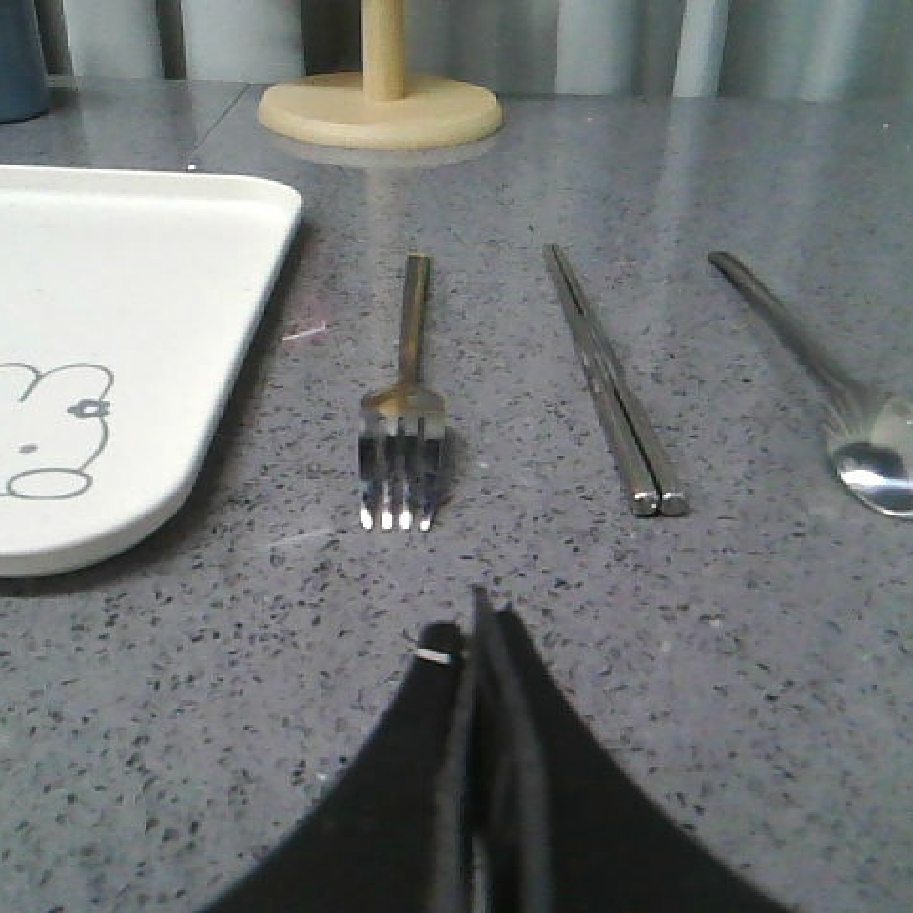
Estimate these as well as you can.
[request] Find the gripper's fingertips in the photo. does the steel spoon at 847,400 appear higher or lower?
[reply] higher
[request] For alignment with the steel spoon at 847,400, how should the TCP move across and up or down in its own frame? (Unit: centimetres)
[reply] 11.7 centimeters right and 2.3 centimeters down
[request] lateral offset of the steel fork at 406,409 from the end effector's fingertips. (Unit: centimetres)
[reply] 2.0 centimeters left
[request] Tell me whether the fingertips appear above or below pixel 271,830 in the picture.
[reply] above
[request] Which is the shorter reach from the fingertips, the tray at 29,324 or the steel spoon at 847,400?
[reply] the steel spoon
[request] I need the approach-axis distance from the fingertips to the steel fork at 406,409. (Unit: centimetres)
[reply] approximately 15.6 centimeters
